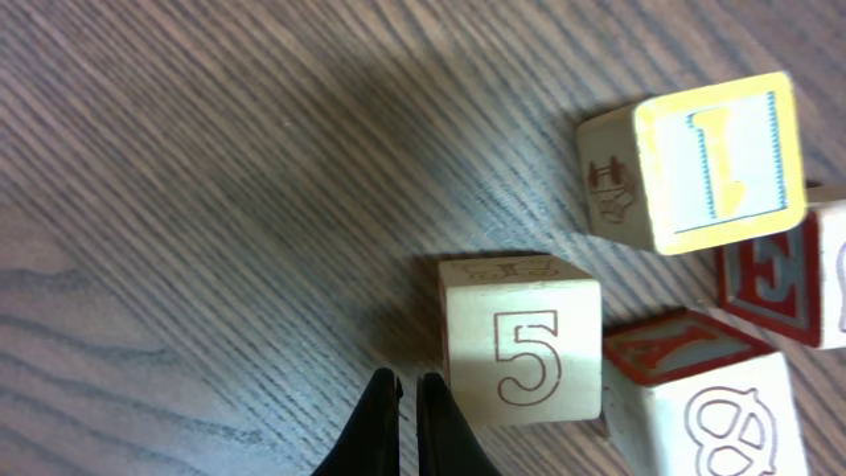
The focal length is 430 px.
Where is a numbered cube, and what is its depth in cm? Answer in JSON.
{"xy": [692, 158], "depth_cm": 8.0}
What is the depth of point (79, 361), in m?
0.114
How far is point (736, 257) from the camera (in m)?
0.103
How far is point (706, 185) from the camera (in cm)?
8.0
